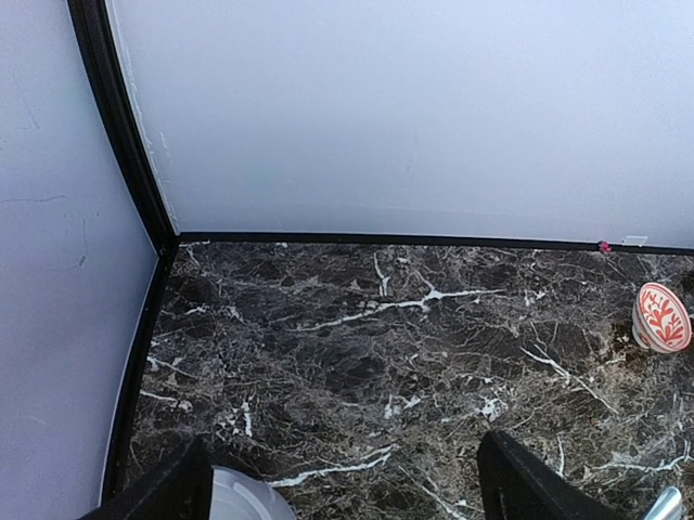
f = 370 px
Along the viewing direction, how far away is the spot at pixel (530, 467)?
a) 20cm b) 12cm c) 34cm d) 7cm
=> d) 7cm
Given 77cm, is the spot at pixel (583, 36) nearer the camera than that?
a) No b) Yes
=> b) Yes
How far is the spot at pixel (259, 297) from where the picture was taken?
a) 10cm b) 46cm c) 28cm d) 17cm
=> b) 46cm
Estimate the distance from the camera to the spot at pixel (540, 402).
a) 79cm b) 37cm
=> b) 37cm
